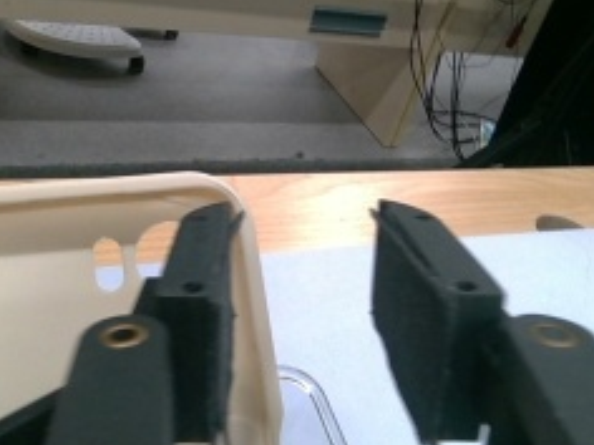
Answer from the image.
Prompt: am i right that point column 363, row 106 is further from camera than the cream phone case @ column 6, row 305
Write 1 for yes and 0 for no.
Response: 1

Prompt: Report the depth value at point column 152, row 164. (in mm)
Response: The depth is 1382 millimetres.

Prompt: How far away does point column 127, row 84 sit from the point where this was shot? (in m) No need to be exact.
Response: 1.67 metres from the camera.

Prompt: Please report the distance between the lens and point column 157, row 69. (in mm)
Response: 1787 millimetres from the camera.

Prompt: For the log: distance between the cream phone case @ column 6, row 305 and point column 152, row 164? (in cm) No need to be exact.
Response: ~133 centimetres

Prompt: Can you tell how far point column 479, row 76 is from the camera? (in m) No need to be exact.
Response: It's about 1.68 metres away.

